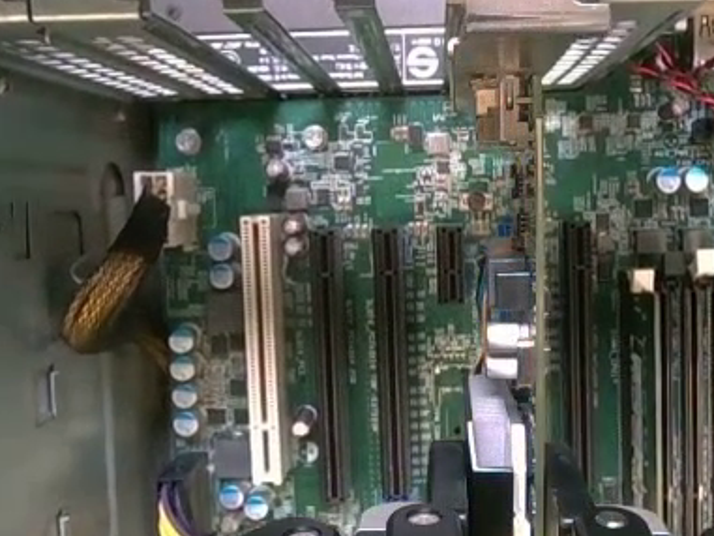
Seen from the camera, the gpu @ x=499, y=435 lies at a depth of 13.5 centimeters.
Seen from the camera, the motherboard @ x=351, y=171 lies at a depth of 24.4 centimeters.
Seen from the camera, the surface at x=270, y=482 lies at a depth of 25.6 centimeters.
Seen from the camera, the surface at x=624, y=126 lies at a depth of 23.3 centimeters.
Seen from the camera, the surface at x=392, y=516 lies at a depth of 11.1 centimeters.
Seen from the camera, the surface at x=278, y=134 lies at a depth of 24.6 centimeters.
